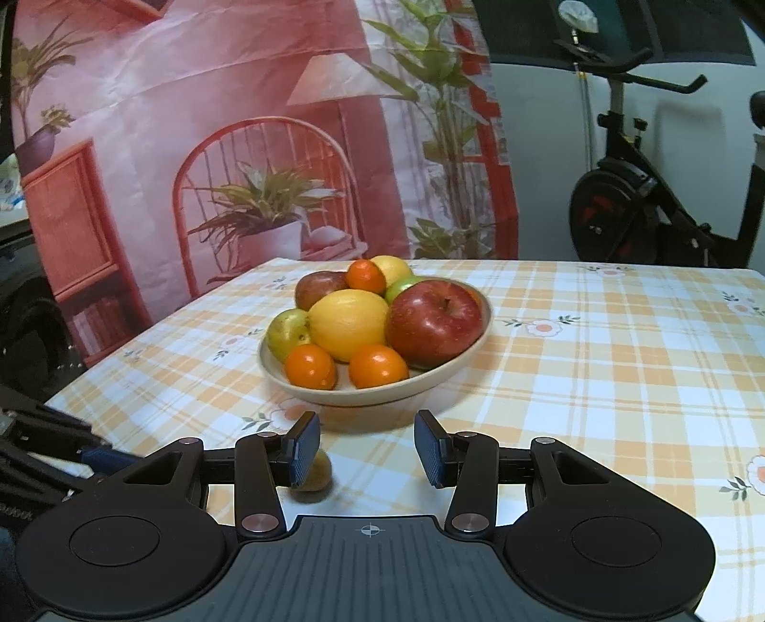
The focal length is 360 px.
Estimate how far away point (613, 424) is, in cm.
16.5
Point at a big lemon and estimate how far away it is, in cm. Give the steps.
Position in the image: (346, 320)
Edges: (312, 340), (385, 304)
Apparent span = √((385 − 312)² + (340 − 304)²) = 81 px
True span ≈ 6.0 cm
Depth = focal length × true span ÷ apparent span = 360 × 6.0 ÷ 81 = 26.7 cm
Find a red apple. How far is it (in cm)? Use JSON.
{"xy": [434, 320], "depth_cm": 22.0}
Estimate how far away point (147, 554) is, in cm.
4.0
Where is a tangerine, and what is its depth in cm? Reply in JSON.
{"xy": [309, 368], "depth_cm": 24.1}
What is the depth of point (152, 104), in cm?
52.7
